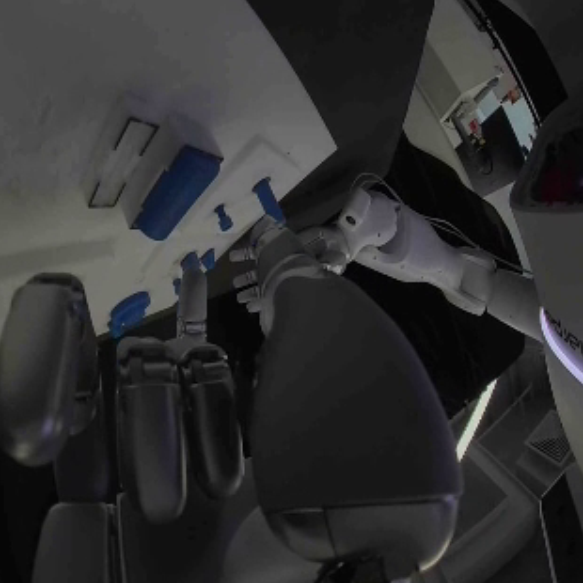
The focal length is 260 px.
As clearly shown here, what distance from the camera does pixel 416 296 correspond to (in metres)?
1.236

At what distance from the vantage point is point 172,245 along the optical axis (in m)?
0.245

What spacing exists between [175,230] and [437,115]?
165.6cm

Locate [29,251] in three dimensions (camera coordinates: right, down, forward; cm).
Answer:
(-16.2, -2.5, 10.2)

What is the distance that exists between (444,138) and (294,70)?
1.601 meters

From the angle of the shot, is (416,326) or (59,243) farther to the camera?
(416,326)

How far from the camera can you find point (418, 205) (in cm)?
121.1

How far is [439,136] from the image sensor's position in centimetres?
130.2

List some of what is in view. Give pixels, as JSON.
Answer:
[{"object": "board", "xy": [27, 31]}]

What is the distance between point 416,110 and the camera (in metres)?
1.290

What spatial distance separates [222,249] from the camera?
37.1 cm

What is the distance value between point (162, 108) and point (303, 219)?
0.451 metres

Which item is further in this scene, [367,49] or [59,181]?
[367,49]

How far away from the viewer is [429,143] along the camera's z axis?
129.1cm

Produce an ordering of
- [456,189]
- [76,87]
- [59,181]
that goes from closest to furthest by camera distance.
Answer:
[76,87] → [59,181] → [456,189]

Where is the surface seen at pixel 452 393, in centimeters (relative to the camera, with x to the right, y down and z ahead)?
(96.0, 45.3, 130.2)

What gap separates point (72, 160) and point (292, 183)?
25.9 centimetres

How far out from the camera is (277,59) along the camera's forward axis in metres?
0.133
